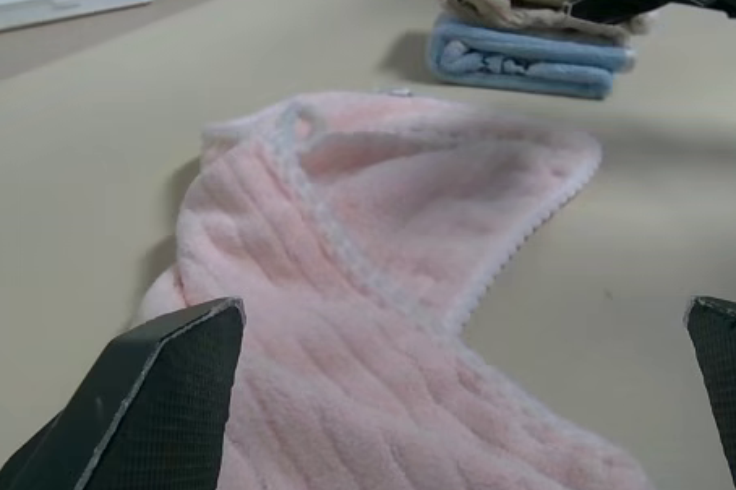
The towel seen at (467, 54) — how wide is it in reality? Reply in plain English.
Somewhere near 4.2 centimetres.
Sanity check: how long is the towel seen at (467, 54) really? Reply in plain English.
I'd guess 14.4 centimetres.
